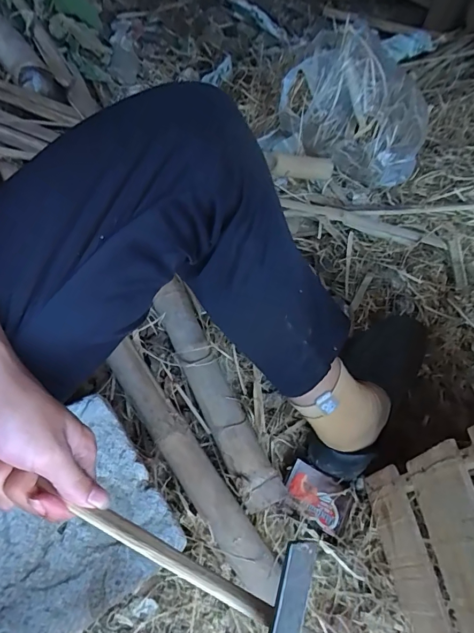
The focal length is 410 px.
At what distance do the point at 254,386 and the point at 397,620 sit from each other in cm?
33.2

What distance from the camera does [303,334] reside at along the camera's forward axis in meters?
0.439

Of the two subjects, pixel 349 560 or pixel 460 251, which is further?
pixel 460 251

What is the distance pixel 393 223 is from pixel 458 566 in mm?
604

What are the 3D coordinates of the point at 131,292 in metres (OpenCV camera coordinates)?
(-0.091, -0.021, 0.356)

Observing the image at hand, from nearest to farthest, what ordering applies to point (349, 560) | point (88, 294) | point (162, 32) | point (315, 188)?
point (88, 294) < point (349, 560) < point (315, 188) < point (162, 32)

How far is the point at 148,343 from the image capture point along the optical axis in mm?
629

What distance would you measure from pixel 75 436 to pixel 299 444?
1.289ft

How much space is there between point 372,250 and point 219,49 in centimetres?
79.4

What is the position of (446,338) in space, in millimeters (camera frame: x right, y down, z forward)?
(362, 38, 711)

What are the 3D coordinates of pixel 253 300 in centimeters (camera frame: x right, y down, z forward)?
(1.6, -1.6, 41.6)

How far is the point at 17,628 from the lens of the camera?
36.8 centimetres

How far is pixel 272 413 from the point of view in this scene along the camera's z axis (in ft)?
2.069

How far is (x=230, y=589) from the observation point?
27.9 centimetres

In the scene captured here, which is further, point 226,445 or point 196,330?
point 196,330

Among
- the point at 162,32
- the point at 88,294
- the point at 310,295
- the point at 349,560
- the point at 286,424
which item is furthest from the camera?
the point at 162,32

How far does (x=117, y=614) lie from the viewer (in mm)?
460

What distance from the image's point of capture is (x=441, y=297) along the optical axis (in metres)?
0.772

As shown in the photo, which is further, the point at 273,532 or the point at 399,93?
the point at 399,93

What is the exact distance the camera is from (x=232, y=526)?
48.5cm

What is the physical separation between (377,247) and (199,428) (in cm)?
48.8

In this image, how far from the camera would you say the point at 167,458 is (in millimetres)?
534

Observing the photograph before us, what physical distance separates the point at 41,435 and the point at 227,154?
0.863ft
